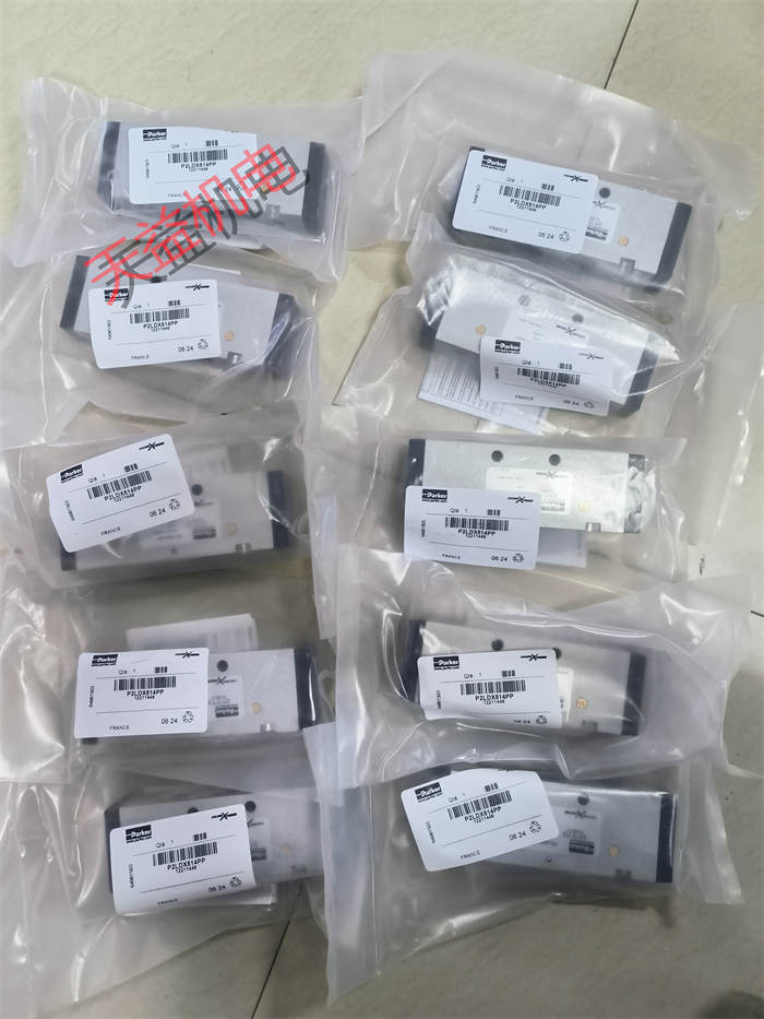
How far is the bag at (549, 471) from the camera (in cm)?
51.1
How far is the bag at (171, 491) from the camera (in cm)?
52.3
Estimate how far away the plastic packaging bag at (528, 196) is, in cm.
52.4
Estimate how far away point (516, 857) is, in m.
0.473
